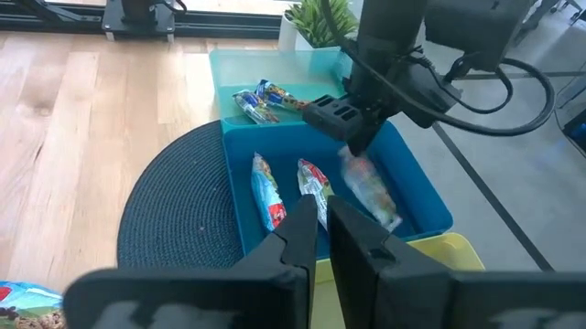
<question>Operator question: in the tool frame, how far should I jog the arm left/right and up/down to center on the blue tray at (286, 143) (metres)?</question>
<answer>Go 0.021 m to the left and 0.071 m down.</answer>
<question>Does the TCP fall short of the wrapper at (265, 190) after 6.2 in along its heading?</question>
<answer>Yes.</answer>
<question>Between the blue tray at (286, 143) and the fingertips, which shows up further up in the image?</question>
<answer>The blue tray at (286, 143) is further up in the image.</answer>
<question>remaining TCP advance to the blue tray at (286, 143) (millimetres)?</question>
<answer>Roughly 325 mm ahead of the tips.</answer>
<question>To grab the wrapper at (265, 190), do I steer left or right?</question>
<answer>My answer: left.</answer>
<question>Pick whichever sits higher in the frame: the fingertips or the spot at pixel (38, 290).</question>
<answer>In the frame, the fingertips appear higher than the spot at pixel (38, 290).</answer>
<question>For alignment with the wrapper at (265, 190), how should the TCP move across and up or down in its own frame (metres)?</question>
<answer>The sideways and vertical offset from the gripper's axis to the wrapper at (265, 190) is 0.046 m to the left and 0.115 m down.</answer>
